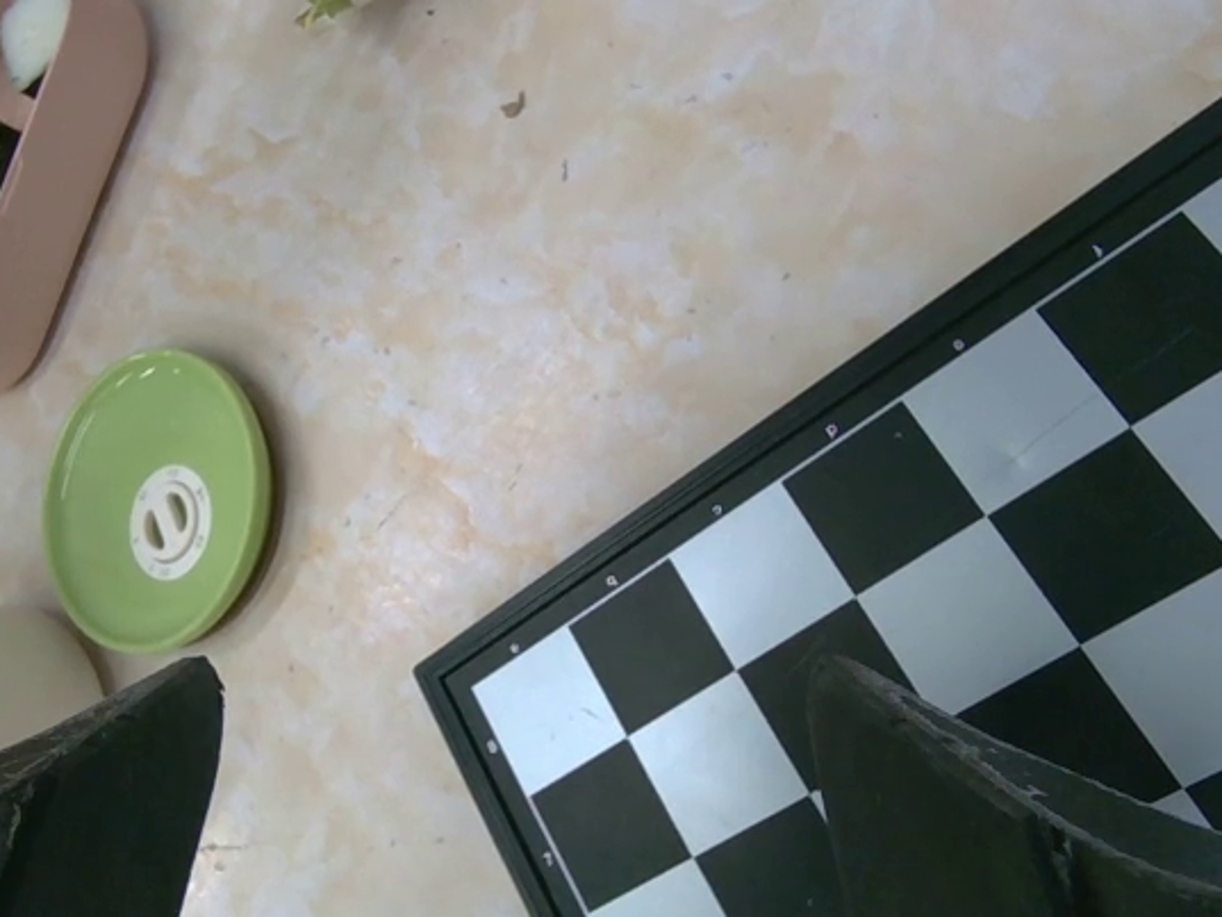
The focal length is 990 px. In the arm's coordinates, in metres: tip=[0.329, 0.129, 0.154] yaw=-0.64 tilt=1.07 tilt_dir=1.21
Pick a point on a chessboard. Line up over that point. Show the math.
Chessboard: pixel (1125, 506)
Going straight down, the gripper lands at: (725, 683)
Gap right in the image ≈ 0.094 m
Gap up in the image ≈ 0.039 m
Image right, in the arm's axes = (cos(yaw), sin(yaw)) = (cos(-0.64), sin(-0.64)) = (0.802, -0.597)
Image up, in the arm's axes = (-sin(yaw), cos(yaw)) = (0.597, 0.802)
Move = gap right * image right + gap up * image up = 0.094 * (0.802, -0.597) + 0.039 * (0.597, 0.802) = (0.099, -0.025) m
Target = tip + move = (0.329, 0.129) + (0.099, -0.025) = (0.428, 0.104) m
Length of the move = sqrt(0.099^2 + (-0.025)^2) = 0.102 m
Lined up before the move (within 0.02 m)? 0.102 >= 0.02, so no
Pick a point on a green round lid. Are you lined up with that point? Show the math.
Green round lid: pixel (160, 469)
Going straight down, the gripper lands at: (725, 683)
Gap right in the image ≈ -0.219 m
Gap up in the image ≈ 0.079 m
Image right, in the arm's axes = (cos(yaw), sin(yaw)) = (cos(-0.64), sin(-0.64)) = (0.802, -0.597)
Image up, in the arm's axes = (-sin(yaw), cos(yaw)) = (0.597, 0.802)
Move = gap right * image right + gap up * image up = -0.219 * (0.802, -0.597) + 0.079 * (0.597, 0.802) = (-0.128, 0.194) m
Target = tip + move = (0.329, 0.129) + (-0.128, 0.194) = (0.201, 0.323) m
Length of the move = sqrt((-0.128)^2 + 0.194^2) = 0.232 m
Lined up (within 0.02 m)? 0.232 >= 0.02, so no
